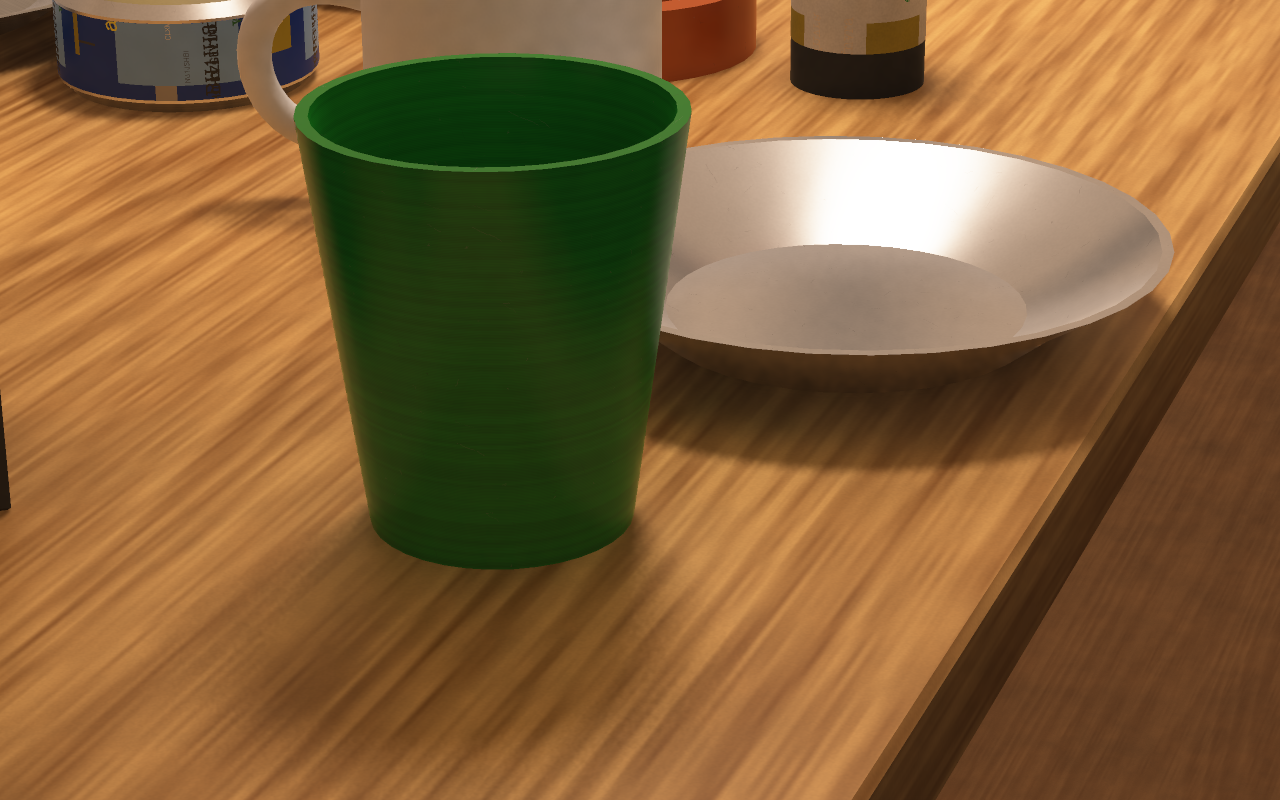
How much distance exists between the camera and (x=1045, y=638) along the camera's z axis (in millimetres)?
2226

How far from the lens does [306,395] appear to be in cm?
74.7

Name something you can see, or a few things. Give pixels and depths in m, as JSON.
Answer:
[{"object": "plate", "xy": [892, 260], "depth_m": 0.822}]

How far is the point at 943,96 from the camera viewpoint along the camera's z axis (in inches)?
38.39

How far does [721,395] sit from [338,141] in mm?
131

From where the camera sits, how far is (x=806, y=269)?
81.6 cm

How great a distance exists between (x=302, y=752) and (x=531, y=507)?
0.09m

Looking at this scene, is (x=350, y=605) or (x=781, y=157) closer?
(x=350, y=605)

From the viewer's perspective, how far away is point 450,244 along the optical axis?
24.28 inches

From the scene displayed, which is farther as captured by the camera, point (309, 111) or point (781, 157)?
point (781, 157)

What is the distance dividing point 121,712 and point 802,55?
445 mm

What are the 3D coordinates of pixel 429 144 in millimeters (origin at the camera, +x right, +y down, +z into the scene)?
(-48, -58, 684)

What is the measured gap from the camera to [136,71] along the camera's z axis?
3.130 feet

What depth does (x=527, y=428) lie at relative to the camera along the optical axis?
0.64 m

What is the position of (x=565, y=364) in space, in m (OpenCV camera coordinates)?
(-0.016, -0.007, 0.634)

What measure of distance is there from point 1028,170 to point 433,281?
0.26m

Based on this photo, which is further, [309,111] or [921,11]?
[921,11]

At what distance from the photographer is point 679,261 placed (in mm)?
816
